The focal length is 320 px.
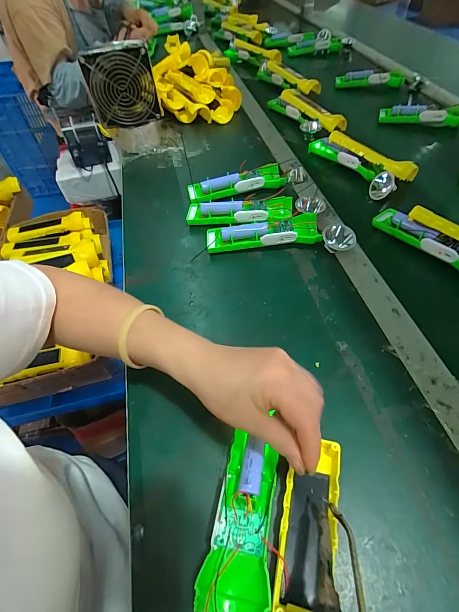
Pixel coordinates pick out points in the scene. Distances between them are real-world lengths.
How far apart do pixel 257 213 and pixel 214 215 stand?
6.9cm

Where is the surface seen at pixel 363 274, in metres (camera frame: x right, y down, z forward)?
(0.178, -0.042, 0.421)

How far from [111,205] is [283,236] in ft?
2.698

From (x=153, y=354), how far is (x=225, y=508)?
13.6 centimetres

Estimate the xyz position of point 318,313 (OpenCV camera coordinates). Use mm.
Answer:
(110, 9, 389)

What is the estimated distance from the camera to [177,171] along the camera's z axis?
1.990 ft

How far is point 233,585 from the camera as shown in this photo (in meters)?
0.241

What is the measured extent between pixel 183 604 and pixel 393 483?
195mm

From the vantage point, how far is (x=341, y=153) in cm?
56.6

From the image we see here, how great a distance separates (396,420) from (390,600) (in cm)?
13.7

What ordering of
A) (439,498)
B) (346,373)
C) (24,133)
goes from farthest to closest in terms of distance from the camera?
(24,133), (346,373), (439,498)

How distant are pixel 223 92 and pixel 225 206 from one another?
427mm

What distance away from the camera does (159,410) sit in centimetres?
32.8

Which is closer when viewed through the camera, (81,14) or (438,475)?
(438,475)

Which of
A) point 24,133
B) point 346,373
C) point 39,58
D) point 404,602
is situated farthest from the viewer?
point 24,133

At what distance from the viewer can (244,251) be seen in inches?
18.22

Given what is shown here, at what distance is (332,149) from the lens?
0.587m

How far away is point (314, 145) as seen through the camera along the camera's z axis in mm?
617

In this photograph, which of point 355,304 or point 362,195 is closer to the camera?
point 355,304

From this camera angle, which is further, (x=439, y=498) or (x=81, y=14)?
(x=81, y=14)

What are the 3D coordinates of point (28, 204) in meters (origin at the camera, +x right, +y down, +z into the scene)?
(-0.505, -0.255, 0.792)

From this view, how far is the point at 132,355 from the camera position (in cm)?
29.0

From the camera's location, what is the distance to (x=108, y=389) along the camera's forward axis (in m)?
0.541
